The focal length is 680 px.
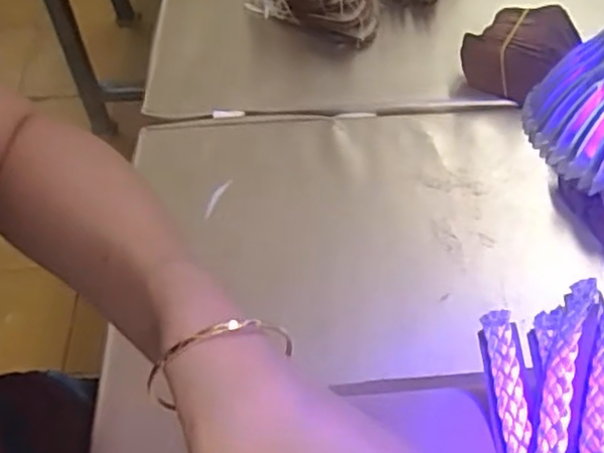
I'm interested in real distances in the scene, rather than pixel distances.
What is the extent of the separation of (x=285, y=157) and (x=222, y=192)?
5.3 cm

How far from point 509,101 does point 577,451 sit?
12.63 inches

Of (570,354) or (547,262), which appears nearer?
(570,354)

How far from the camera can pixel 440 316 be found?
1.418 ft

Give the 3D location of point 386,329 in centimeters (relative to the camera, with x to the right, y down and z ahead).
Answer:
(5.6, 6.6, 43.8)

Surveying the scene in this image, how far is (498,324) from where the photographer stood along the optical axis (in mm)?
309

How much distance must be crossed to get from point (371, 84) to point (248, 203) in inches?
5.52

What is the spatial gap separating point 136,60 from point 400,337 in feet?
4.258

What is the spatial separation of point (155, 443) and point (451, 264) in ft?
0.680

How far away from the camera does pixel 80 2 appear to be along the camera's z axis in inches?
60.52

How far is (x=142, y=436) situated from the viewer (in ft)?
1.364

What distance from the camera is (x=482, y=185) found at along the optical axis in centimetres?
47.4

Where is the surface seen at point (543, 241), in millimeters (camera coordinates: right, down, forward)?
(166, 10, 447)

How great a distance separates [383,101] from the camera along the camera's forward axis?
0.534 metres

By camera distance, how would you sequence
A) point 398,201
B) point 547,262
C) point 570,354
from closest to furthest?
point 570,354 < point 547,262 < point 398,201

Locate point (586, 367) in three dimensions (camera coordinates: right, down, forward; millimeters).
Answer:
(122, 61, 276)

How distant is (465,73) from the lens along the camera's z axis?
1.697 ft

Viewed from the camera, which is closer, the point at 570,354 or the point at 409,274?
the point at 570,354

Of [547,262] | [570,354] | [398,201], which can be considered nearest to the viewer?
[570,354]

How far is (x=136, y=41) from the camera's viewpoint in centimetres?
154.6

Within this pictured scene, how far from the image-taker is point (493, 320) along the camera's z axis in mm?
312

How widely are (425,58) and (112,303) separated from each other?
338 millimetres
